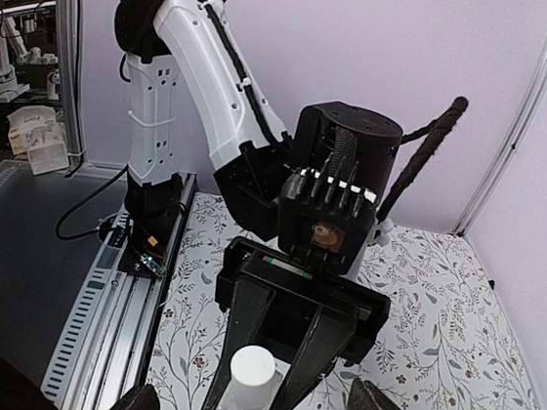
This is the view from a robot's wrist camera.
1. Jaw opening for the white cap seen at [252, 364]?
1.4 cm
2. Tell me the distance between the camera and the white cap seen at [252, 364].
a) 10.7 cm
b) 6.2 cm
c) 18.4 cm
a
